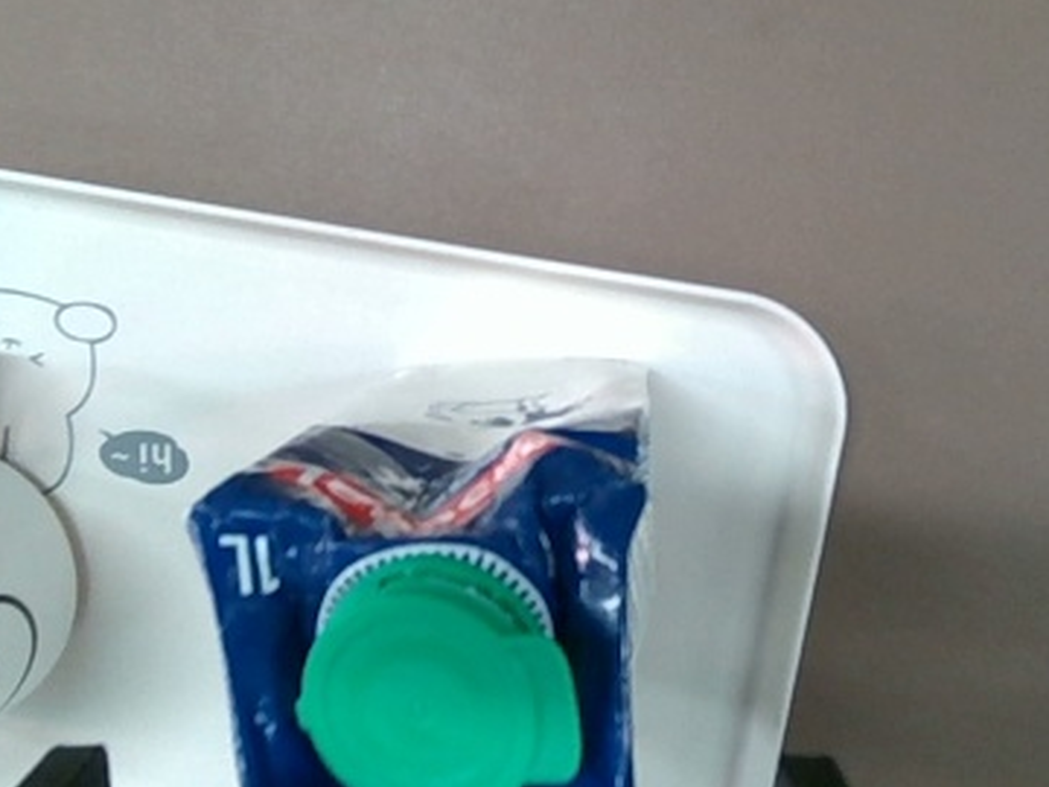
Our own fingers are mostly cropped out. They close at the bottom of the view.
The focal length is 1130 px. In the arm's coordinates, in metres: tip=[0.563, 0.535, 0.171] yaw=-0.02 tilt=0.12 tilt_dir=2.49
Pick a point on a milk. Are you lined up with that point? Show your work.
Milk: at (435, 718)
Going straight down, the gripper lands at: (454, 782)
Offset right in the image ~ 0.002 m
Offset up in the image ~ 0.019 m
Image right, in the arm's axes = (cos(yaw), sin(yaw)) = (cos(-0.02), sin(-0.02)) = (1.000, -0.020)
Image up, in the arm's axes = (-sin(yaw), cos(yaw)) = (0.020, 1.000)
Move = offset right * image right + offset up * image up = 0.002 * (1.000, -0.020) + 0.019 * (0.020, 1.000) = (0.002, 0.019) m
New position = tip + move = (0.563, 0.535) + (0.002, 0.019) = (0.565, 0.554) m
Length of the move = sqrt(0.002**2 + 0.019**2) = 0.019 m
Lined up (within 0.02 m)? 0.019 < 0.02, so yes
